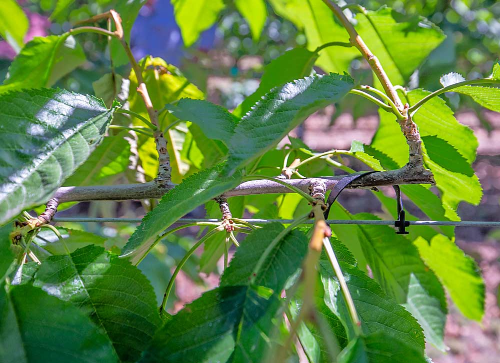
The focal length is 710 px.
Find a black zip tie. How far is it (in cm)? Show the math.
Position in the image: (341, 187)
Edges: (323, 213), (376, 170)
Size in pixels = sqrt((376 - 323)^2 + (213 - 170)^2) = 68 px
Physical size: about 4.2 cm
Distance = focal length * physical size / size in pixels = 710 * 4.2 / 68 = 43.9 cm
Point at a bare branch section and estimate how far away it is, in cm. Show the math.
Position in the image: (243, 187)
Edges: (54, 196), (432, 176)
Size in pixels = sqrt((432 - 54)^2 + (196 - 176)^2) = 379 px
Physical size: about 25.7 cm
Distance = focal length * physical size / size in pixels = 710 * 25.7 / 379 = 48.1 cm
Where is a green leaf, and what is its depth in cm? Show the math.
Position in the image: (405, 277)
Edges: (360, 214), (445, 348)
Size in pixels = sqrt((445 - 360)^2 + (348 - 214)^2) = 159 px
Physical size: about 11.9 cm
Distance = focal length * physical size / size in pixels = 710 * 11.9 / 159 = 53.1 cm
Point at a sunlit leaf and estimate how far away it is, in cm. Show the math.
Position in the image: (455, 273)
Edges: (422, 238), (483, 313)
Size in pixels = sqrt((483 - 422)^2 + (313 - 238)^2) = 97 px
Physical size: about 7.6 cm
Distance = focal length * physical size / size in pixels = 710 * 7.6 / 97 = 55.6 cm
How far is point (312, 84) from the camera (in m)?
0.392
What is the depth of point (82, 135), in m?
0.389
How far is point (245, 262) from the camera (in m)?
0.367
